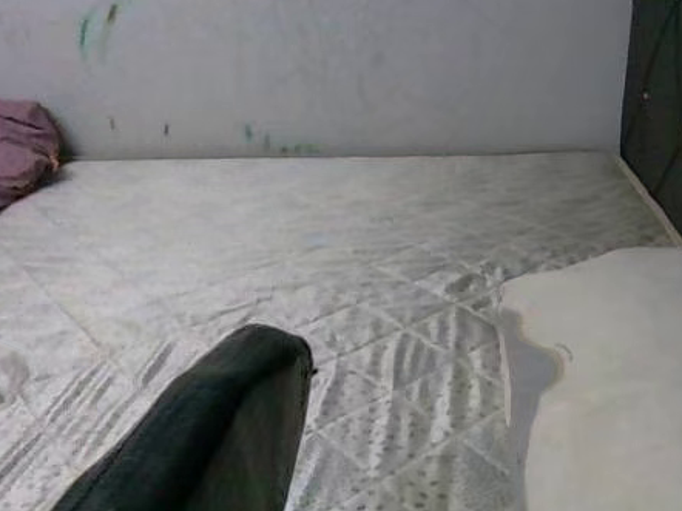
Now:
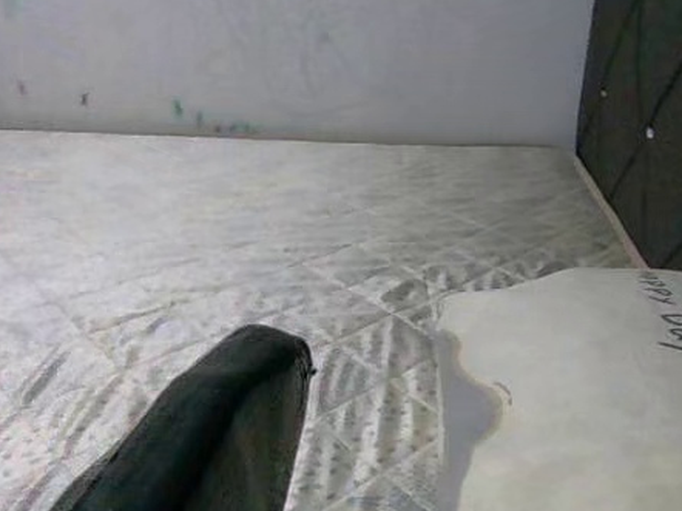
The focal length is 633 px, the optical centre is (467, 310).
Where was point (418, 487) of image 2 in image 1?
[489, 447]
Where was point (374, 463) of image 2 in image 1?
[447, 428]
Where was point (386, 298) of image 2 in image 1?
[449, 290]
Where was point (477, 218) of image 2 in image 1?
[528, 218]
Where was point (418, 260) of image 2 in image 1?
[476, 256]
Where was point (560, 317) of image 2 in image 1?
[612, 286]
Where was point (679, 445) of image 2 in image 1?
out of view
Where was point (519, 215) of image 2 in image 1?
[568, 213]
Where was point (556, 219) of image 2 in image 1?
[603, 216]
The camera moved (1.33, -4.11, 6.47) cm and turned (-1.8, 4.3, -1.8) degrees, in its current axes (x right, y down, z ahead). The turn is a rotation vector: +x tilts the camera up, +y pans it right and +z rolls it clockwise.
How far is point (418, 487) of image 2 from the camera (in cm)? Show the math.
Same point in image 1: (489, 447)
Lens distortion: small
Corrected for the turn = (489, 447) rotated by (1.8, -4.3, 1.8) degrees = (438, 426)
Disparity in y = 426 - 487 = -61 px
Pixels from centre = 426 - 310 = 116 px
Depth = (focal length * move down - pixels from centre * move ahead) / disparity = (633 * (-4.11) - 116 * 6.47) / (-61) = (-2601.63 - 750.52) / (-61) = -3352.15 / (-61) = 55.0 cm
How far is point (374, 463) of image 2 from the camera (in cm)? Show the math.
Same point in image 1: (447, 428)
Lens distortion: small
Corrected for the turn = (447, 428) rotated by (1.8, -4.3, 1.8) degrees = (396, 407)
Disparity in y = 407 - 463 = -56 px
Pixels from centre = 407 - 310 = 97 px
Depth = (focal length * move down - pixels from centre * move ahead) / disparity = (633 * (-4.11) - 97 * 6.47) / (-56) = (-2601.63 - 627.59) / (-56) = -3229.22 / (-56) = 57.7 cm
